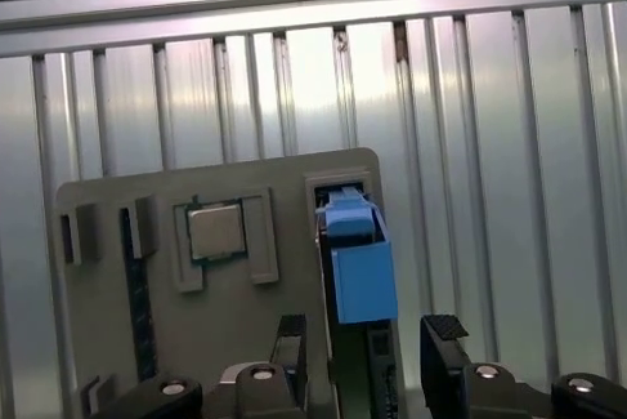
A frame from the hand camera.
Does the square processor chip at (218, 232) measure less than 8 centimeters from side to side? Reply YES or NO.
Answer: YES
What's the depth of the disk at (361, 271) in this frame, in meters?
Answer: Around 0.177 meters.
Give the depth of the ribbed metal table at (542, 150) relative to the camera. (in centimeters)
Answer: Roughly 34.0 centimeters from the viewpoint.
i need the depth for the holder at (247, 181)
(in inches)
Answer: Around 12.8 inches.
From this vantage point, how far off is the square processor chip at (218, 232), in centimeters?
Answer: Estimated at 31.5 centimeters.
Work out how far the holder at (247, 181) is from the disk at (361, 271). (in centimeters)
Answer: Straight line: 16.4 centimeters.
